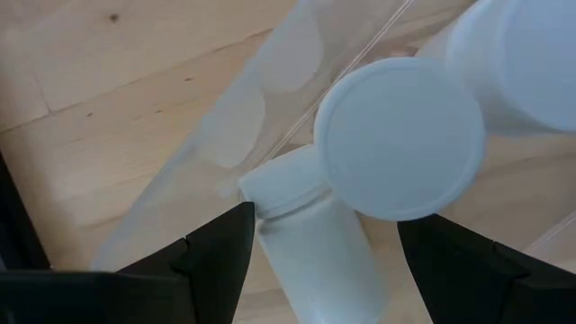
Of the pair the surface at (81, 119) and the surface at (538, 262), the one farther out is the surface at (81, 119).
From where the picture was taken, the surface at (288, 224) is about 4.6 inches away.
Between the surface at (13, 149) and the surface at (534, 75), the one that lies farther from the camera is the surface at (13, 149).
From the viewpoint of this photo, the surface at (24, 40) is 6.0 inches away.
The distance from the surface at (13, 149) to the surface at (166, 93) is 4.0 inches.
